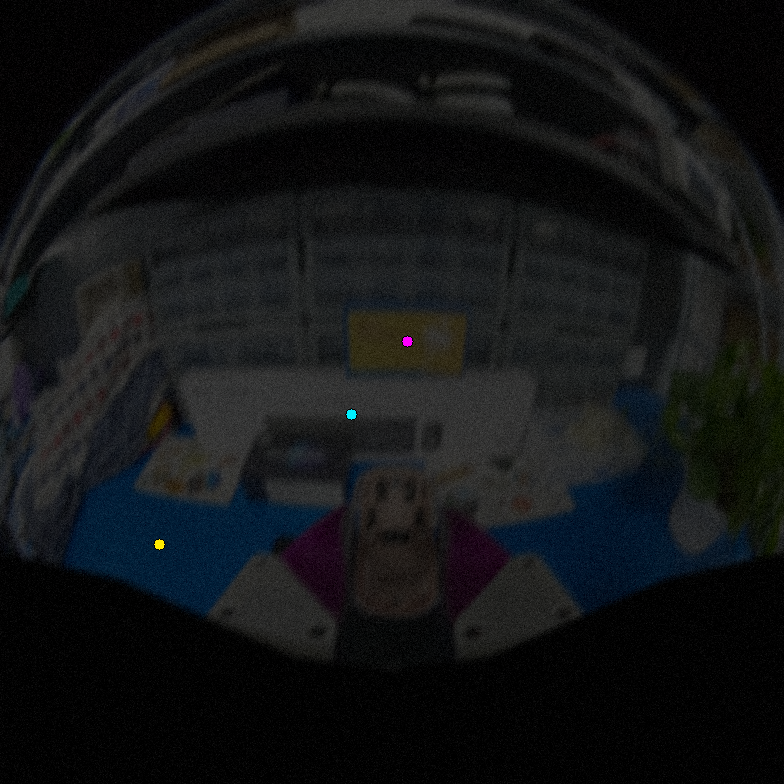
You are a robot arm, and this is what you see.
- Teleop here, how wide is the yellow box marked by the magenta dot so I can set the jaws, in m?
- 0.080 meters
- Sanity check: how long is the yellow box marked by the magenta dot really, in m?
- 0.144 meters
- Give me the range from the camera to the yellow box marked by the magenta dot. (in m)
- 0.373 meters
